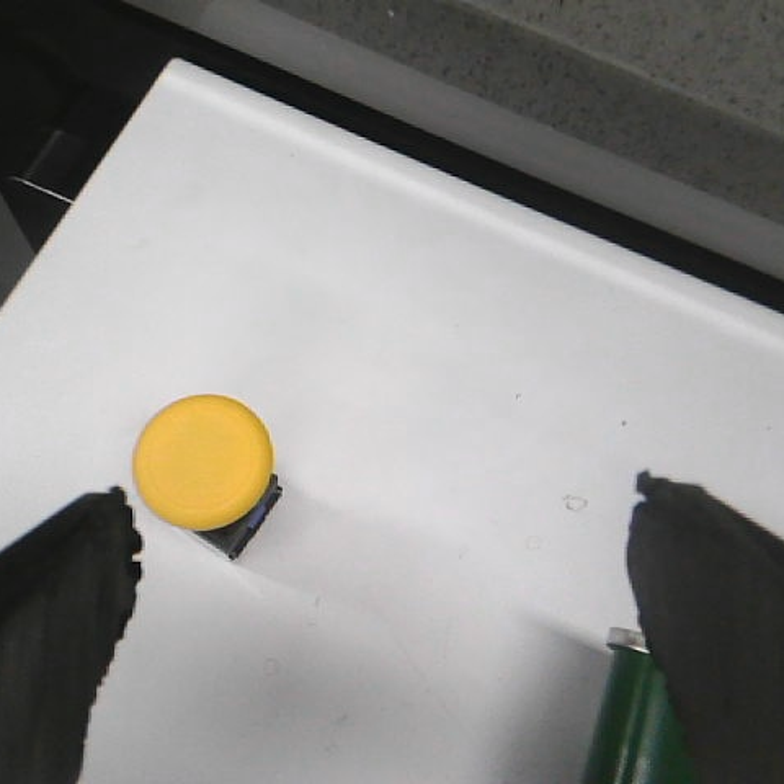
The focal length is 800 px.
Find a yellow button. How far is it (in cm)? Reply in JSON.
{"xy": [204, 461], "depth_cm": 22.2}
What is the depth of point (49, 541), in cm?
9.2
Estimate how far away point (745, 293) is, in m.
0.360
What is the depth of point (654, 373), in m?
0.336
